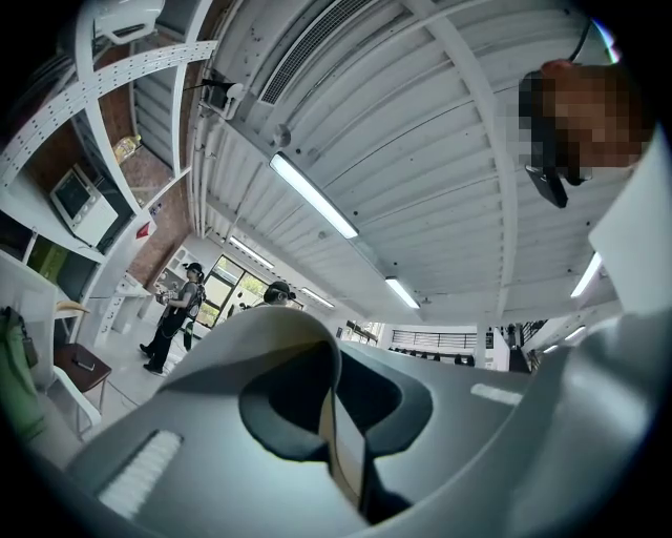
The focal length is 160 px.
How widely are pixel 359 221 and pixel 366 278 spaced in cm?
156.6

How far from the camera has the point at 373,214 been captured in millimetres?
1945

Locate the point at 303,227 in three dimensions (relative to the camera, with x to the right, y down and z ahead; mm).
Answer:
(-460, -667, 2622)

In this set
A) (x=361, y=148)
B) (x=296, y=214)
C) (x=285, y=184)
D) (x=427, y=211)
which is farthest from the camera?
(x=296, y=214)

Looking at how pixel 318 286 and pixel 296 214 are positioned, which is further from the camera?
pixel 318 286

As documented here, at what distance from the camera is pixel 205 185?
1.86m

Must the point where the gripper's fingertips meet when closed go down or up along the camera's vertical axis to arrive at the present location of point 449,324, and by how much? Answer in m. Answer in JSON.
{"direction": "down", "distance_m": 1.462}

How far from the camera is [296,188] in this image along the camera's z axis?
1491 millimetres

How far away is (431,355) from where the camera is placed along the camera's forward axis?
2945 mm

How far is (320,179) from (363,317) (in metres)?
4.21

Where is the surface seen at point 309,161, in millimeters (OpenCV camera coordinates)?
(-246, -1190, 1587)

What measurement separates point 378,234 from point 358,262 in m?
0.85

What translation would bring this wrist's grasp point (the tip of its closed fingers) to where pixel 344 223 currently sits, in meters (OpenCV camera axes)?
(0.143, -0.532, 1.590)

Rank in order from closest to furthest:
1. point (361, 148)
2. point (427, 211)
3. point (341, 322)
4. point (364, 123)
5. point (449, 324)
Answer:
1. point (364, 123)
2. point (361, 148)
3. point (427, 211)
4. point (449, 324)
5. point (341, 322)

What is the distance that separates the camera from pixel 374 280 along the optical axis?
10.793 ft

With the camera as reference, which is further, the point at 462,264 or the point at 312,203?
the point at 462,264

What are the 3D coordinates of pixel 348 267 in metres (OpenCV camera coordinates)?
(0.344, 0.013, 3.201)

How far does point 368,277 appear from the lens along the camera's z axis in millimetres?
3290

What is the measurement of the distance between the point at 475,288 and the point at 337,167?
307.7 centimetres

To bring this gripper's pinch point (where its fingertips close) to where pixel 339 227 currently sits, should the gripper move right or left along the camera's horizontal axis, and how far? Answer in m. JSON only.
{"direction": "right", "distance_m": 0.090}

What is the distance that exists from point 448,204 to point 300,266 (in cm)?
316.9

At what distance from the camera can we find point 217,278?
3860 mm

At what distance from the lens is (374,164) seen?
140.6 centimetres

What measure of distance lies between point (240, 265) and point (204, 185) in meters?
2.74

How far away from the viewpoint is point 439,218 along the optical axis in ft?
5.30

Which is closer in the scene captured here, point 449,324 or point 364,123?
point 364,123

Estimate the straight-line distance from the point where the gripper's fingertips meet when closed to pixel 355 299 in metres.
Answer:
4.62
